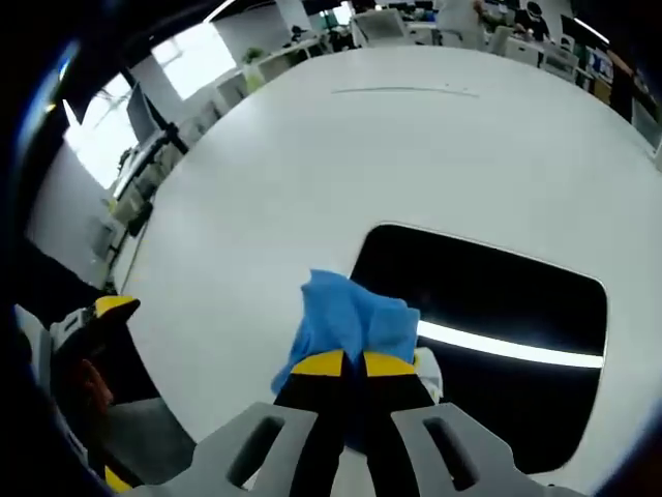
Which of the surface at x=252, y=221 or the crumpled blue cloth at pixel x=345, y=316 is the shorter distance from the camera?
crumpled blue cloth at pixel x=345, y=316
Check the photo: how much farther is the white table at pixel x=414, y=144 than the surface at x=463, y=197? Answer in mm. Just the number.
48
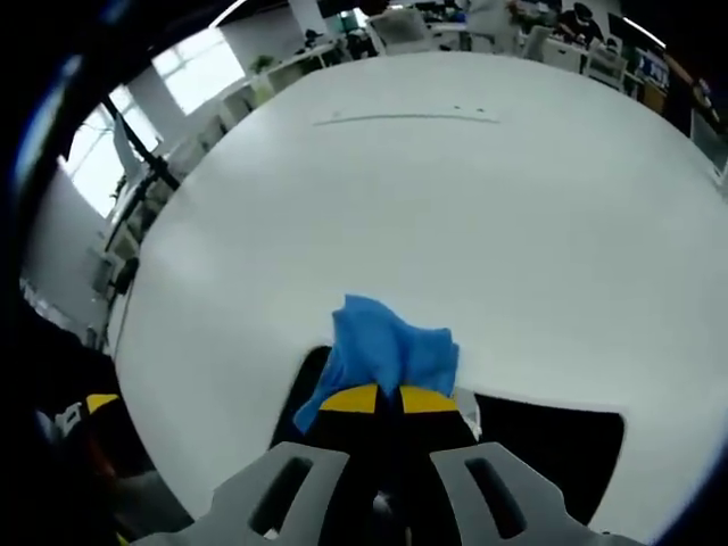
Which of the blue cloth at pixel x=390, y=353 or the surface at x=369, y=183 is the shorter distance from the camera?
blue cloth at pixel x=390, y=353
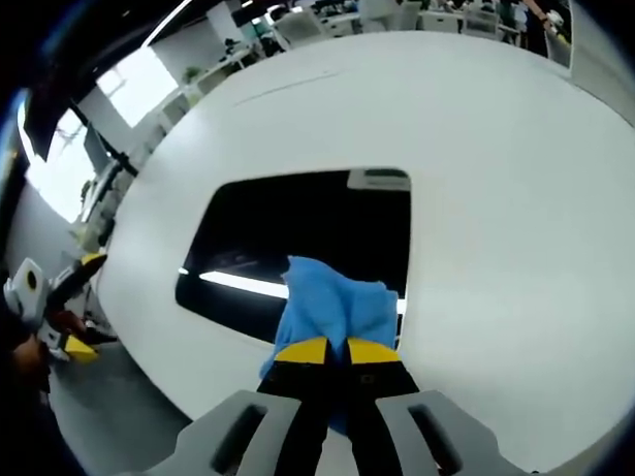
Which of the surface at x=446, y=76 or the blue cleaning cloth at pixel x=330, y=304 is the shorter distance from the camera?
blue cleaning cloth at pixel x=330, y=304
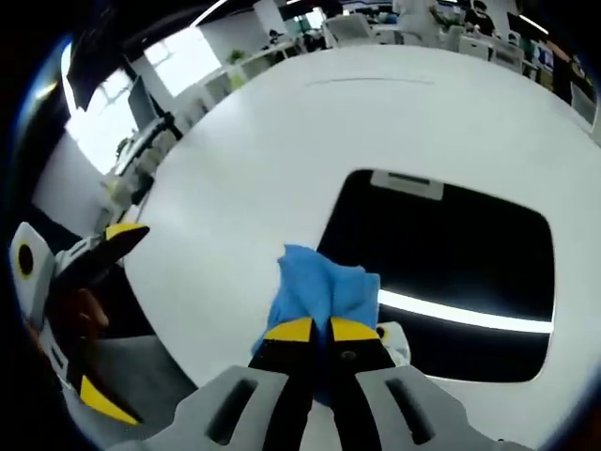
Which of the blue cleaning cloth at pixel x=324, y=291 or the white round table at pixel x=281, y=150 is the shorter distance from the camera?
blue cleaning cloth
